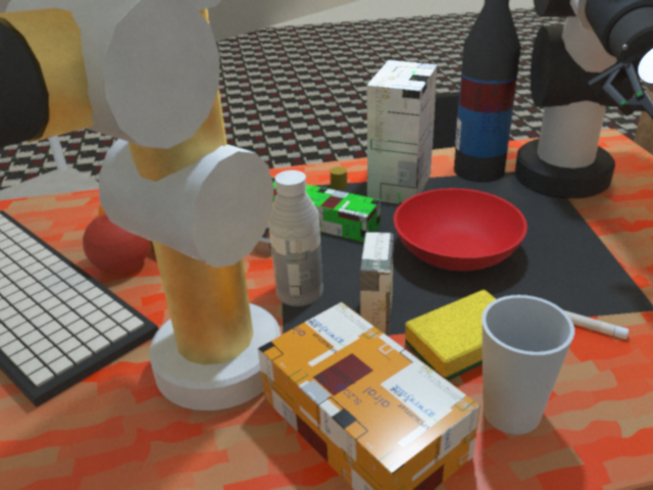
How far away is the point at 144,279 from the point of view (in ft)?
2.422

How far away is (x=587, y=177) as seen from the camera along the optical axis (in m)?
0.832

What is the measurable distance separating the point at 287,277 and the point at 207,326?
0.141 metres

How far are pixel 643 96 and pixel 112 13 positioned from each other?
0.461 meters

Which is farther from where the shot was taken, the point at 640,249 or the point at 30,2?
the point at 640,249

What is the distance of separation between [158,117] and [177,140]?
2.2cm

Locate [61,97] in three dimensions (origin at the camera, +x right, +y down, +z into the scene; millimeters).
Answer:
(-146, -81, 355)

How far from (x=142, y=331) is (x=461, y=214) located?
1.339 ft

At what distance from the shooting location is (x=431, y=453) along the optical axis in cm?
45.7

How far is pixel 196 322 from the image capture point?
539 millimetres

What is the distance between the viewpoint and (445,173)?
3.047ft

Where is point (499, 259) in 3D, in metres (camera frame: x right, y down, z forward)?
(0.191, 0.016, 0.686)

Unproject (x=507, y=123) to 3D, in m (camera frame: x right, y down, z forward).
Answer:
(0.251, -0.169, 0.859)

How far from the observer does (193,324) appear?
54.1cm

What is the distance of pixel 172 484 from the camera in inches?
19.94

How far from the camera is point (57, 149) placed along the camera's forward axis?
195.3 centimetres

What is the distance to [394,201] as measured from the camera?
0.857 m

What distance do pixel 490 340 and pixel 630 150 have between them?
63.9cm

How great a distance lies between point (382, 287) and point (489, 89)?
1.204ft
